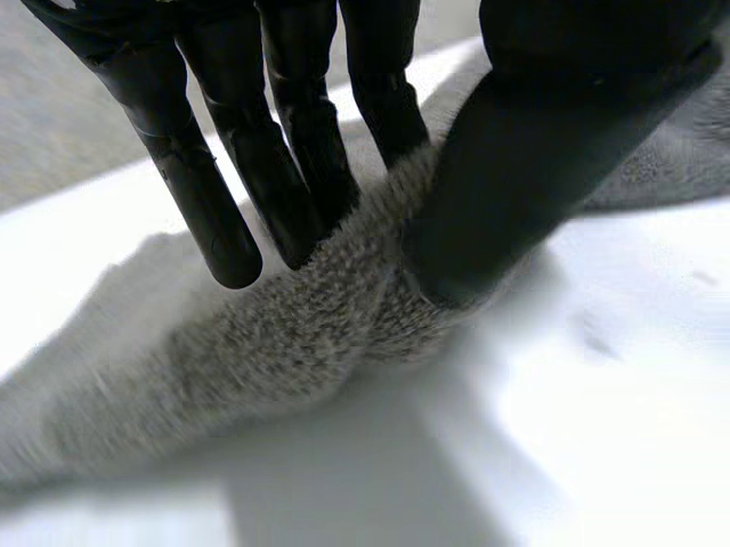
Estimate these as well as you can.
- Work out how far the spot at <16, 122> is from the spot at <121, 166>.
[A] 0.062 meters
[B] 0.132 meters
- B
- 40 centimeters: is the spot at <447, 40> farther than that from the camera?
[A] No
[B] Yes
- B
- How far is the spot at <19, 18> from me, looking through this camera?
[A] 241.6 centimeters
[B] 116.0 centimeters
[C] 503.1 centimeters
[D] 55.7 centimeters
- D
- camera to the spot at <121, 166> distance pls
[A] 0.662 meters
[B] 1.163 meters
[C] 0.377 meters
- A
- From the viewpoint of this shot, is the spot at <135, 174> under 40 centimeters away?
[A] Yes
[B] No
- B
